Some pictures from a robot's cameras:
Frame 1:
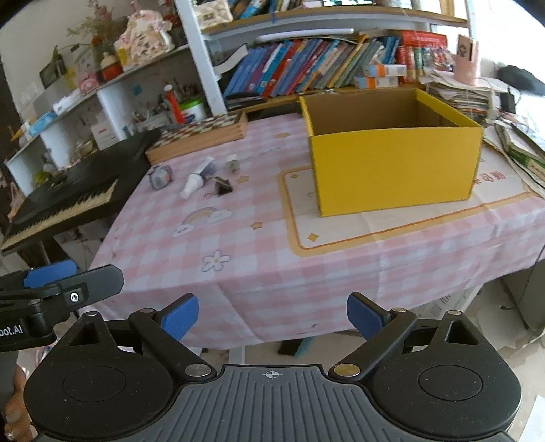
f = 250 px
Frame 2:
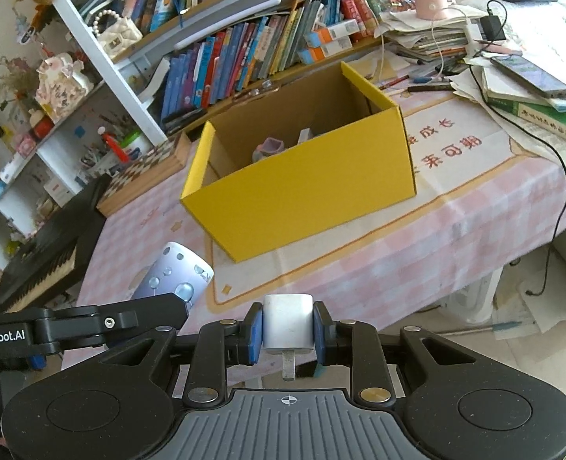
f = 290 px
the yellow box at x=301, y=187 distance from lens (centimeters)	28.9
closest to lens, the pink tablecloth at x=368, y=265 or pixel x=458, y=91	pink tablecloth at x=368, y=265
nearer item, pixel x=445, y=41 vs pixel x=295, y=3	pixel x=445, y=41
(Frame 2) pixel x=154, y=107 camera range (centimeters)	75.4
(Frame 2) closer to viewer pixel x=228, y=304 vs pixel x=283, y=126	pixel x=228, y=304
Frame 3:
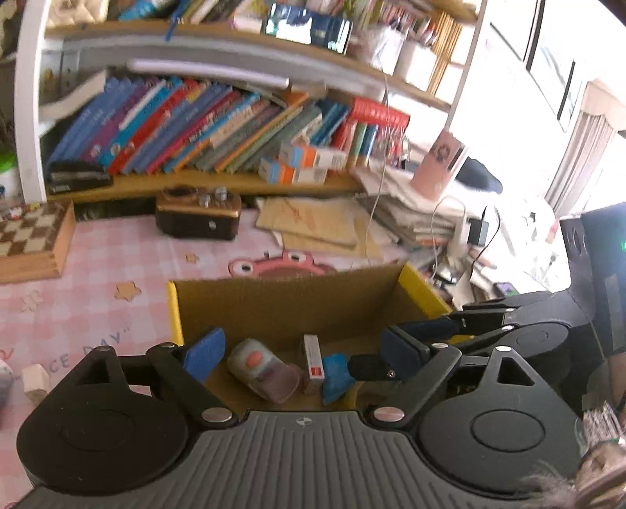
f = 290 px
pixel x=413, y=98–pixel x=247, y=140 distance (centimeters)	46.9
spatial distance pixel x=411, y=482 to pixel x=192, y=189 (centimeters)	46.1
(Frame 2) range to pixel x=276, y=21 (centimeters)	65.0
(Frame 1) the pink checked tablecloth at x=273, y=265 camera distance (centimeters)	29.2
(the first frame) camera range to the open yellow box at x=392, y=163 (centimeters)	26.8
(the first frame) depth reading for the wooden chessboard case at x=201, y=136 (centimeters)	60.1
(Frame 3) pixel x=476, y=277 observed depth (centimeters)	46.6
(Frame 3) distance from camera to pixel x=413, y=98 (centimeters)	66.1
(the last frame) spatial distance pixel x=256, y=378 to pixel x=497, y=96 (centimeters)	164.8
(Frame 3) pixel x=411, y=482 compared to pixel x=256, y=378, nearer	pixel x=411, y=482
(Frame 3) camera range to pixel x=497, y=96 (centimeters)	108.0
